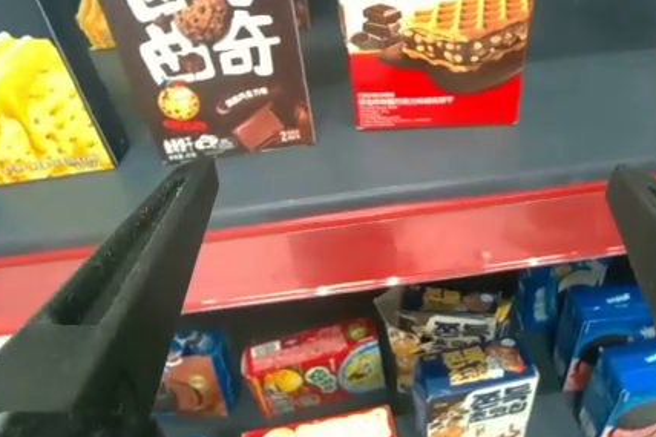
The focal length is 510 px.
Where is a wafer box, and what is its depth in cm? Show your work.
Location: (442, 17)
Endpoints: (342, 27), (529, 27)
Apparent size = 529 − 342 = 187 px
Physical size ≈ 9.8 cm
Distance = focal length × physical size ÷ apparent size = 510 × 9.8 ÷ 187 = 26.7 cm
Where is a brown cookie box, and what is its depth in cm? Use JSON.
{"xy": [196, 32], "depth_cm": 24.6}
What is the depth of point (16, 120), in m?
0.27
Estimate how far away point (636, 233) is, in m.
0.11
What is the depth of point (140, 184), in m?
0.29
